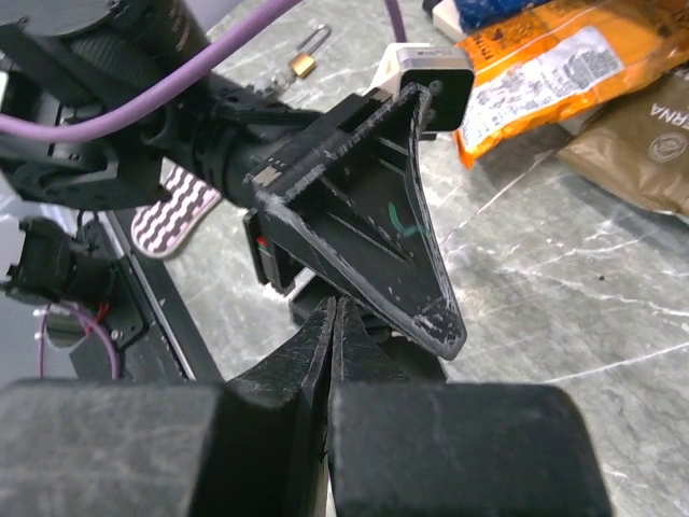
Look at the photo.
How much farther from the camera is pixel (84, 275) than pixel (531, 365)? I need it in cm. Number only. -> 12.2
Please determine how far apart pixel (368, 27) and pixel (634, 491) are. I need it in cm. Number only. -> 57.8
How far off is pixel (368, 27) from whoever took this picture? I need it in cm. Number only. -> 55.9
How far into the scene is pixel (376, 42), counting from the camera? I need it in cm. Number only. -> 54.7
